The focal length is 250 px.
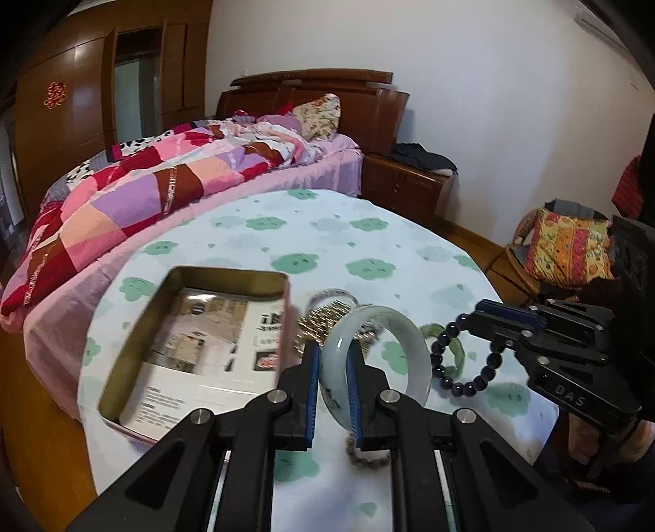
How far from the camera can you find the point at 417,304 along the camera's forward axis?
12.22 inches

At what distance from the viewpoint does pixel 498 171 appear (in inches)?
50.52

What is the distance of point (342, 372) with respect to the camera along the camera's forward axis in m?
0.106

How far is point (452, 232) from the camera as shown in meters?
1.689

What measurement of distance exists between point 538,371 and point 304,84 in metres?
2.219

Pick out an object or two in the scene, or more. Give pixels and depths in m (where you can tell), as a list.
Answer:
- small green bangle [455, 352]
- open rectangular pink tin [193, 348]: 0.230 m
- pale whitish-green jade bangle [409, 340]

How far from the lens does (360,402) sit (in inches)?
3.09

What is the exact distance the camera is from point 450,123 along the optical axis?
1.295 metres

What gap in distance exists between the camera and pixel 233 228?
0.404 m

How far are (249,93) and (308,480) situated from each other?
271.7 cm

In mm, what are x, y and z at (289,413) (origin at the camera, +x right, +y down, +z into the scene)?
(-13, 43, 74)

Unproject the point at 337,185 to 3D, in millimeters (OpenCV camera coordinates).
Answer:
(41, -546, 1363)

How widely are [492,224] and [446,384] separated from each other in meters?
1.731

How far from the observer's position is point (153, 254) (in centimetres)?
33.1

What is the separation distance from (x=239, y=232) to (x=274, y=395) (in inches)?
14.52

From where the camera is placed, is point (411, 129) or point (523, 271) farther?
point (411, 129)

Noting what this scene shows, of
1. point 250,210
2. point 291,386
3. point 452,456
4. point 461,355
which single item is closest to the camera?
point 452,456

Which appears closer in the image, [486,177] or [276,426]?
[276,426]
